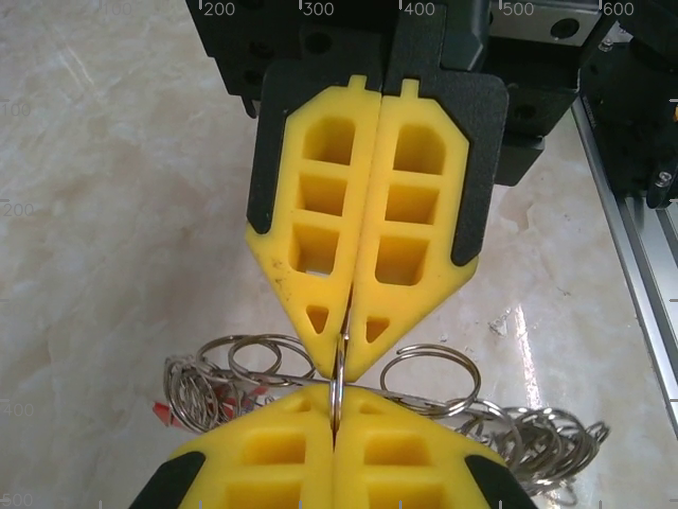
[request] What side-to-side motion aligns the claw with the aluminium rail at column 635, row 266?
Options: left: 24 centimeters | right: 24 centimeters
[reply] right: 24 centimeters
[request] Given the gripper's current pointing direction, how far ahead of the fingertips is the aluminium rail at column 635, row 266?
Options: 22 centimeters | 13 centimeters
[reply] 22 centimeters
